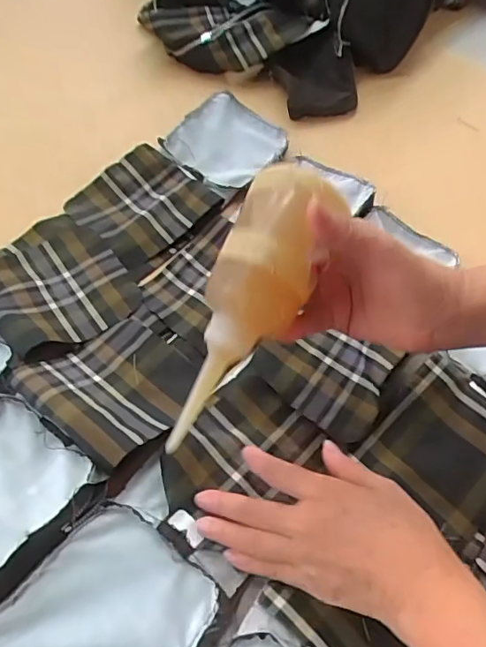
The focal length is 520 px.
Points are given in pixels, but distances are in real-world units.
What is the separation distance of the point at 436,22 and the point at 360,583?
815 millimetres

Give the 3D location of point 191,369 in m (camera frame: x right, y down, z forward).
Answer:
(-0.045, 0.040, 0.454)

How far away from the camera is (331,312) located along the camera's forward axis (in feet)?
1.20

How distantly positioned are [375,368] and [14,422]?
29.9 cm

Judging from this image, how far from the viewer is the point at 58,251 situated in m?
0.51

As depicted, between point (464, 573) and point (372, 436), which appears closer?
point (464, 573)

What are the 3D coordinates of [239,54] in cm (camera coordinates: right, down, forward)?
(-0.4, -35.5, 68.3)

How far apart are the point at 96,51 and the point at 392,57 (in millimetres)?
411

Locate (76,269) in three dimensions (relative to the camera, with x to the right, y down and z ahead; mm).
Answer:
(-161, -52, 500)

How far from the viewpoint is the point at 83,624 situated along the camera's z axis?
345 millimetres

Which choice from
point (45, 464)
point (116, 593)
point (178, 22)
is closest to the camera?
point (116, 593)

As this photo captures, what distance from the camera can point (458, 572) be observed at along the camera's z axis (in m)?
0.30

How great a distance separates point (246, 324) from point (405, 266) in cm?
10.0

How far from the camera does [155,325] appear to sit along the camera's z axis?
47.1 centimetres

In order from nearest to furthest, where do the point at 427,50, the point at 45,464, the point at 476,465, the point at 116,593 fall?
the point at 116,593
the point at 45,464
the point at 476,465
the point at 427,50

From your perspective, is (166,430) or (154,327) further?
(154,327)

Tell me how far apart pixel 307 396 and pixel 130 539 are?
7.18 inches

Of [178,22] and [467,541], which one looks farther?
[178,22]

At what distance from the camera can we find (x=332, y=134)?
2.256 feet

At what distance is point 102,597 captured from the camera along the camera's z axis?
0.35m

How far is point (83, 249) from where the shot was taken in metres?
0.51

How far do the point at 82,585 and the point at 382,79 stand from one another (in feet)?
2.29

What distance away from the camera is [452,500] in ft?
1.39
